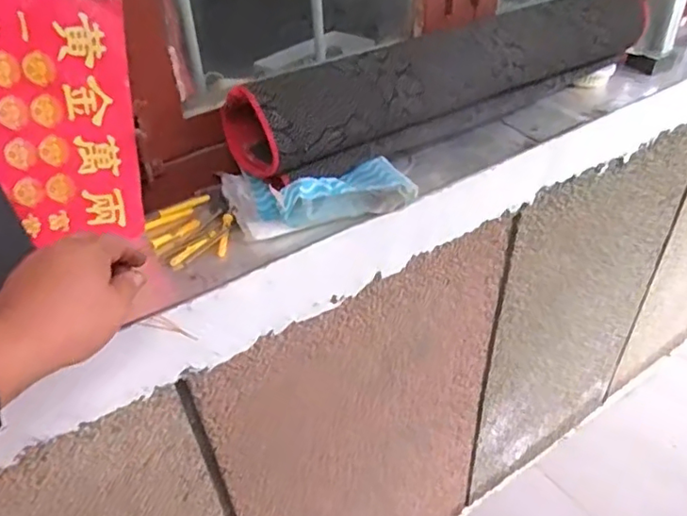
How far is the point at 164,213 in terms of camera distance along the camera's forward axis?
2.073 feet

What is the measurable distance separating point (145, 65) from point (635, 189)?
78.1cm

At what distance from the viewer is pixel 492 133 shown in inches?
29.20

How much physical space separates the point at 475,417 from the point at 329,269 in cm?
58.6

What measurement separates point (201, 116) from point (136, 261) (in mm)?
212

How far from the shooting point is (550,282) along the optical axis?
3.076 feet

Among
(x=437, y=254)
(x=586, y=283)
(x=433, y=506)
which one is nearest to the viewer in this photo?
(x=437, y=254)

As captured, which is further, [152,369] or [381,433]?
[381,433]

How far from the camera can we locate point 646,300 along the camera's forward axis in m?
1.255

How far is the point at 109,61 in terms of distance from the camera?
20.67 inches

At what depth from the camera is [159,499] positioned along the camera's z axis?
2.205 feet

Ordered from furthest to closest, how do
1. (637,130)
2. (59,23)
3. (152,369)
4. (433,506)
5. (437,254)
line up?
(433,506)
(637,130)
(437,254)
(152,369)
(59,23)

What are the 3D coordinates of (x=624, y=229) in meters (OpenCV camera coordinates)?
(0.492, -0.049, 1.009)

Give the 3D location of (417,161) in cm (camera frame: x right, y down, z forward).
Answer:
(9.2, -11.8, 71.2)

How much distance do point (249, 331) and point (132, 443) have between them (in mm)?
168

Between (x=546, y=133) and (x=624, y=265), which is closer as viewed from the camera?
(x=546, y=133)

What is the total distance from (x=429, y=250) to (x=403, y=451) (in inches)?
16.66

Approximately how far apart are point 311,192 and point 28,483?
1.275 ft

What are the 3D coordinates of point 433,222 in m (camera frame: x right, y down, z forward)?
(0.106, -0.042, 0.681)

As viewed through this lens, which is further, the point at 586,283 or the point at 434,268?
the point at 586,283

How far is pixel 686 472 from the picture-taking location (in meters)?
1.324

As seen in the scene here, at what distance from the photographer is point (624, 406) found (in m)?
1.481

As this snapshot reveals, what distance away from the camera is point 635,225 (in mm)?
1032
